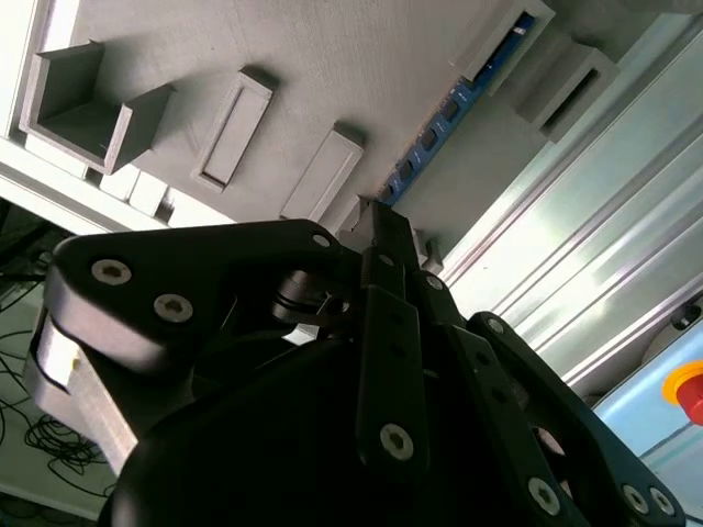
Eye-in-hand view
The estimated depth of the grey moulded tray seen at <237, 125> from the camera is 8 in.
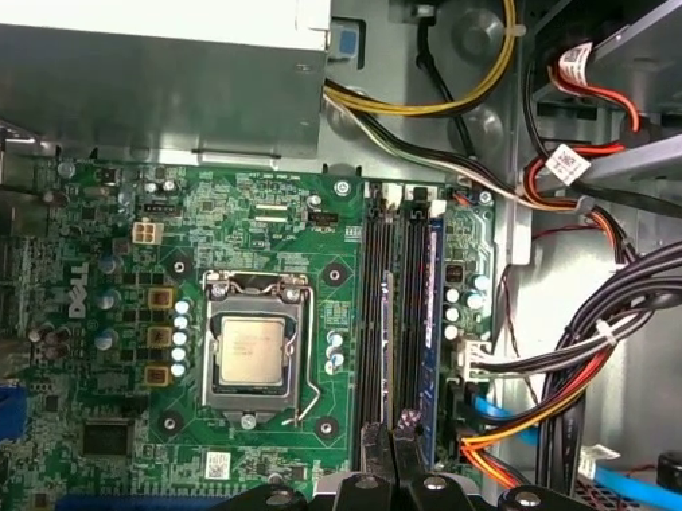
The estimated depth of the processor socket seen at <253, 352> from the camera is 10 in.
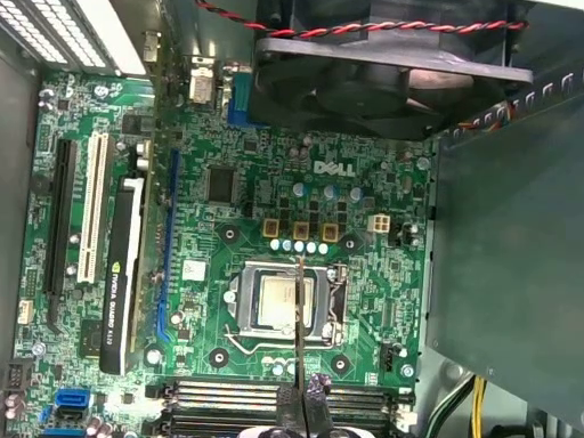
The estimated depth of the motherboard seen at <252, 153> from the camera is 11 in.
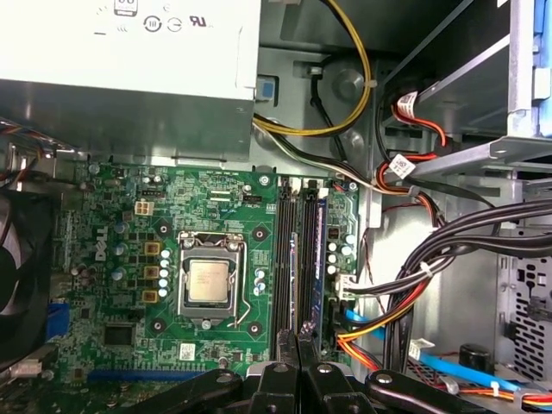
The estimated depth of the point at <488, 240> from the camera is 8 in.
